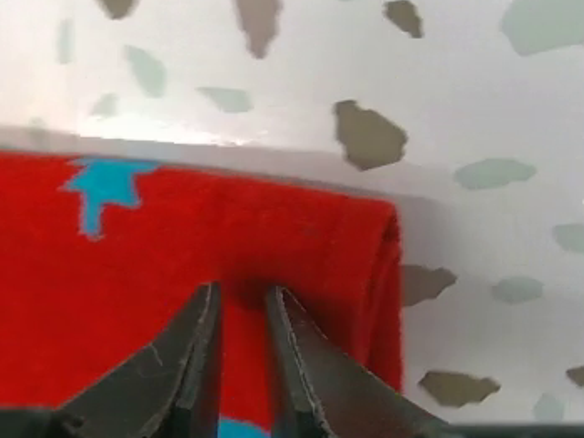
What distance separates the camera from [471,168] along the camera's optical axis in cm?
15.5

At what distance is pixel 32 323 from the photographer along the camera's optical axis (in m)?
0.197

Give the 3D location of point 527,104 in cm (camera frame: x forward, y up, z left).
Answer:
(14.7, 2.5, -5.1)

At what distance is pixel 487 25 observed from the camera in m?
0.145

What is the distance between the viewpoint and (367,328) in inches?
5.93

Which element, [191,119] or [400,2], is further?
[191,119]

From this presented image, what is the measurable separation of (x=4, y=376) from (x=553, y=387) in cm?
16.6

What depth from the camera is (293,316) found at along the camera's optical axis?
12.2 cm

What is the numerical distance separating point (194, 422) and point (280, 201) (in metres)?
0.076

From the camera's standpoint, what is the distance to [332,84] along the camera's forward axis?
159mm

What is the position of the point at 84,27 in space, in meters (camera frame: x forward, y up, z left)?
(0.176, 0.052, 0.057)

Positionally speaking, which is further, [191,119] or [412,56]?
[191,119]

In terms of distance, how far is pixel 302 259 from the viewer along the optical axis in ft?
0.487

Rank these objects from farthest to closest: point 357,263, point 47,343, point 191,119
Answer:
point 47,343
point 191,119
point 357,263

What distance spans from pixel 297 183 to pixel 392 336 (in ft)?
0.148

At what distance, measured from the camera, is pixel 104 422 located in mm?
73

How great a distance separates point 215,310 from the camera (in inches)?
5.04

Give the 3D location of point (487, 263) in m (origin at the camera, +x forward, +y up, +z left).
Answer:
(0.160, -0.011, -0.046)

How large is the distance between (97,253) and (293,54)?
2.83 inches

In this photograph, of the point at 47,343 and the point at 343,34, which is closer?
the point at 343,34

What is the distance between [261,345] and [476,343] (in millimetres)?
54

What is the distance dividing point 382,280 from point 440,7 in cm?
6.1

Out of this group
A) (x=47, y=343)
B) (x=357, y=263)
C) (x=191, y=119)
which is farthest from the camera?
(x=47, y=343)
